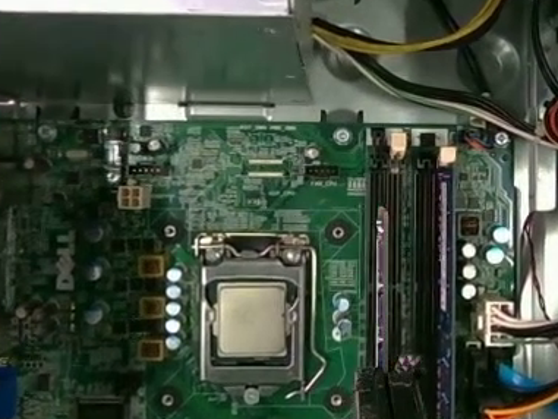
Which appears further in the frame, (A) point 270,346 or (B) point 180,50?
(A) point 270,346

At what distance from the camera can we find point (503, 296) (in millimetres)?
249

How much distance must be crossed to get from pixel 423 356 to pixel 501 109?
114mm

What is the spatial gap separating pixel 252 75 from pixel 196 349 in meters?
0.13

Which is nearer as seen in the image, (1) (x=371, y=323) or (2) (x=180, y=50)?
(2) (x=180, y=50)

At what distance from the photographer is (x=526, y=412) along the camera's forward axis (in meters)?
0.22

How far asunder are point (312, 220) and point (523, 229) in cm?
9.9

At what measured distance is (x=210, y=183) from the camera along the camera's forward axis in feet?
0.88

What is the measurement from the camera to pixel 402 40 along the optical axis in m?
0.27

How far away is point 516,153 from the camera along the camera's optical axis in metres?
0.26

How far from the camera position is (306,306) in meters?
0.26

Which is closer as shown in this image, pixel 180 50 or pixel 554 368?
pixel 180 50

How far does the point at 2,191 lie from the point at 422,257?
0.19 metres

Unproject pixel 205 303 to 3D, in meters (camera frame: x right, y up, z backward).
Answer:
(-0.031, -0.041, -0.262)

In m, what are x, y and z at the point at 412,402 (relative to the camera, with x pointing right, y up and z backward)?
(0.030, -0.043, -0.131)

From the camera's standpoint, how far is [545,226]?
10.53 inches

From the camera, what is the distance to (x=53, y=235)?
0.27m

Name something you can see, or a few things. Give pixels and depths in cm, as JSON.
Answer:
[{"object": "long black memory sockets", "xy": [412, 246], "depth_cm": 25.4}, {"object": "ram", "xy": [444, 246], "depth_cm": 24.1}, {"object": "processor", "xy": [248, 321], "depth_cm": 26.2}]
